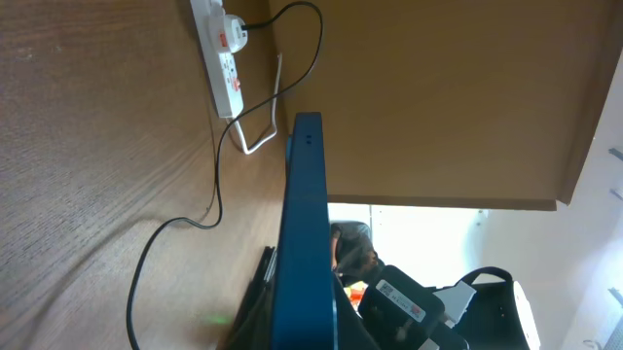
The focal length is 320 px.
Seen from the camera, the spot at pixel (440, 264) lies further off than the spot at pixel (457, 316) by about 300.2 cm.
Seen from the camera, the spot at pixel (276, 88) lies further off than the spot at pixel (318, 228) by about 73.2 cm.
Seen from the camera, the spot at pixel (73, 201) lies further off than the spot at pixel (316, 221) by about 17.2 cm.
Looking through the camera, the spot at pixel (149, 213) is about 35.0 cm away.
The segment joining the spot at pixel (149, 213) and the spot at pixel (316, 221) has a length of 32.1 cm.
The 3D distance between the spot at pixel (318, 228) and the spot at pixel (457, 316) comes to 15.2 cm.
